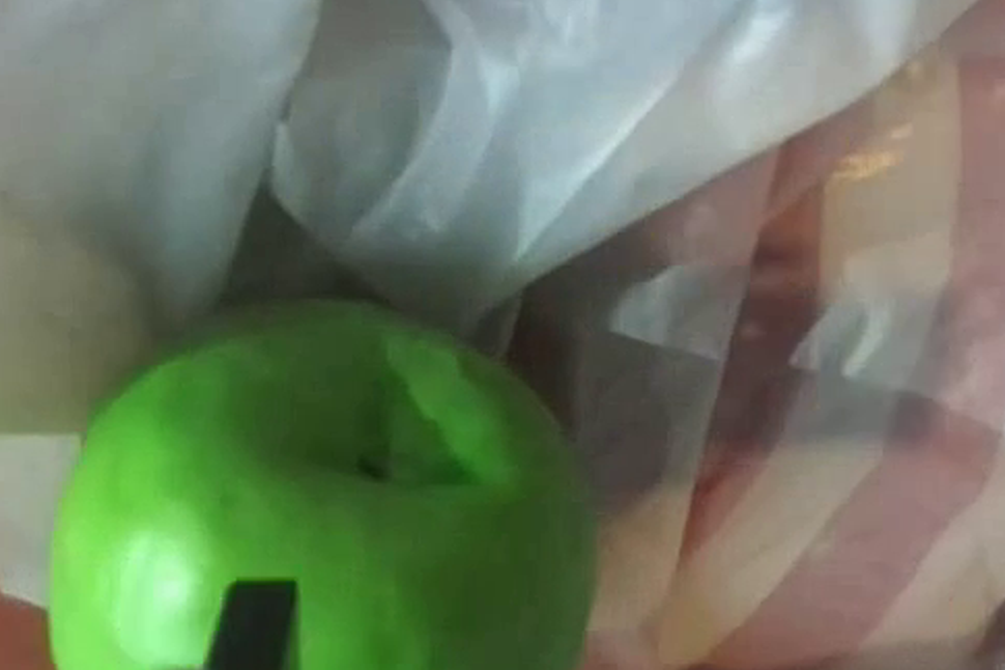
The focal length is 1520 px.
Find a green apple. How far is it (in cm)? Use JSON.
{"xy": [330, 453], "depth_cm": 19.9}
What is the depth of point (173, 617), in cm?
18.7
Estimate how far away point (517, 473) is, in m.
0.203
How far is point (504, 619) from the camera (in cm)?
19.4
